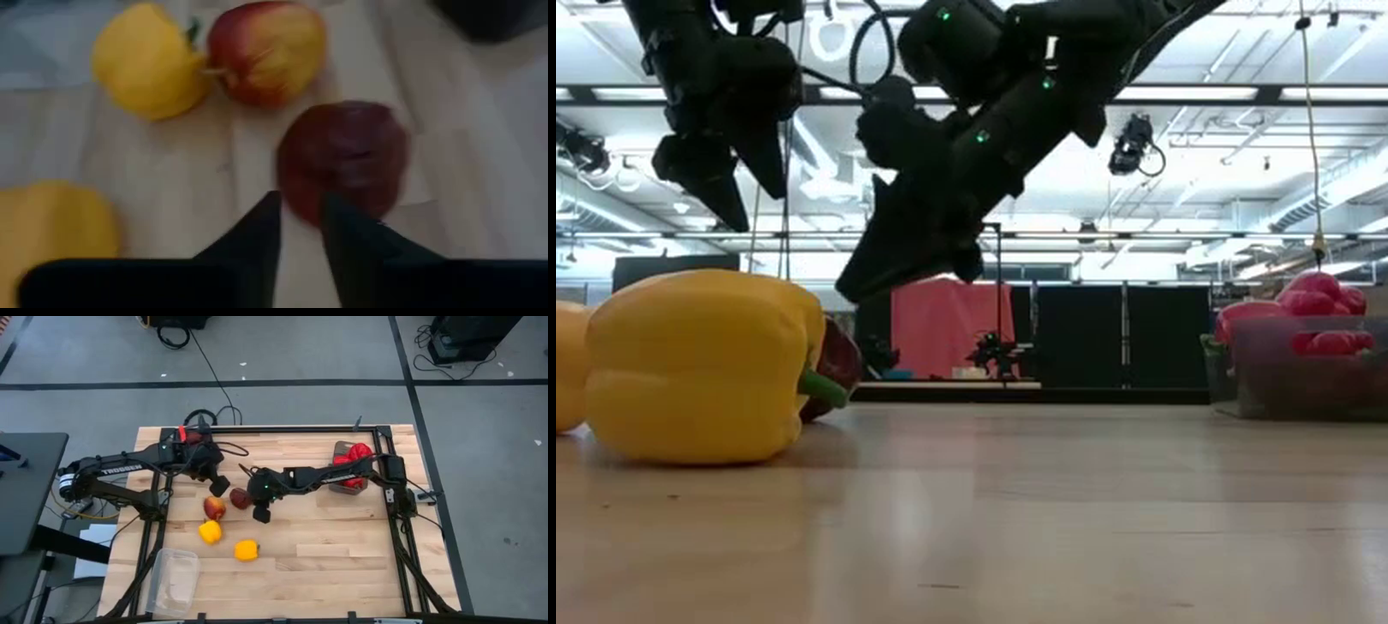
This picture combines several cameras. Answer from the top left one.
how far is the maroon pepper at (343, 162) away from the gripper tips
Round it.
The straight-line distance between the gripper tips and the maroon pepper at (343, 162) is 3 centimetres.

